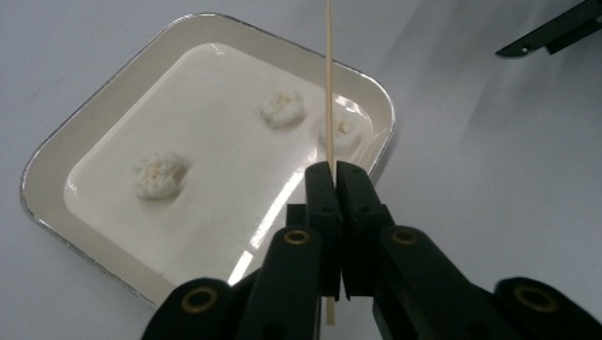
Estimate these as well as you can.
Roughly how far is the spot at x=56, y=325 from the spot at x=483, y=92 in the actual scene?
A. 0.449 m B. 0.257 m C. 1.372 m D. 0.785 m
B.
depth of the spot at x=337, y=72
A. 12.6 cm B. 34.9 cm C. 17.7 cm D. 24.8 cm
C.
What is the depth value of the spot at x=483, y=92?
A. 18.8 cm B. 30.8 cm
A.
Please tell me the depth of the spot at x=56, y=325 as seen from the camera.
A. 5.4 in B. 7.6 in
A.
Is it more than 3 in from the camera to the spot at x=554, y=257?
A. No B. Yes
B.
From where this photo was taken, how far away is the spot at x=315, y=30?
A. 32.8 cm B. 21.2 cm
B.
